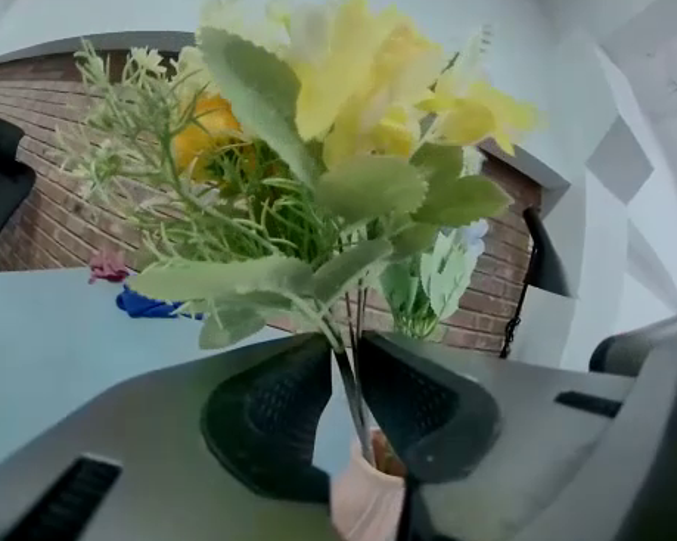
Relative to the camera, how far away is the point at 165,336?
334 millimetres

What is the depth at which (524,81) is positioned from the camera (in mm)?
444

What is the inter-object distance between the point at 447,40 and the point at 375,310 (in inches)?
33.03

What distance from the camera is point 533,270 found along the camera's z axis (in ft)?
1.45

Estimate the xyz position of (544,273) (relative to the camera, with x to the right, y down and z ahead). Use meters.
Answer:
(0.482, 0.030, 0.413)

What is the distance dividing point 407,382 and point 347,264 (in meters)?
0.05

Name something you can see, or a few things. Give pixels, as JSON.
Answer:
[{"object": "pale vase", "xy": [372, 500]}]

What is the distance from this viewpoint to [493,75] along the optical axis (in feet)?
1.40

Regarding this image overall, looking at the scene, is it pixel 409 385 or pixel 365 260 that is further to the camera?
pixel 365 260

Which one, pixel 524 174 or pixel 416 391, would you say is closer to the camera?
pixel 416 391

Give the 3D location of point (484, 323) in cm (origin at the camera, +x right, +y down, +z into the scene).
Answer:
(45.6, 18.5, 63.6)

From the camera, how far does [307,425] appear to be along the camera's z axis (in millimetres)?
85

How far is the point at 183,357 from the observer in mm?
310

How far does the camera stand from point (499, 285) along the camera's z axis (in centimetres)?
63.1

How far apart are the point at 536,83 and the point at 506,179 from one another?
411 mm

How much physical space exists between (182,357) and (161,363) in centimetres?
3.8

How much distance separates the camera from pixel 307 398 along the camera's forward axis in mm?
82

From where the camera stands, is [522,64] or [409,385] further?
[522,64]
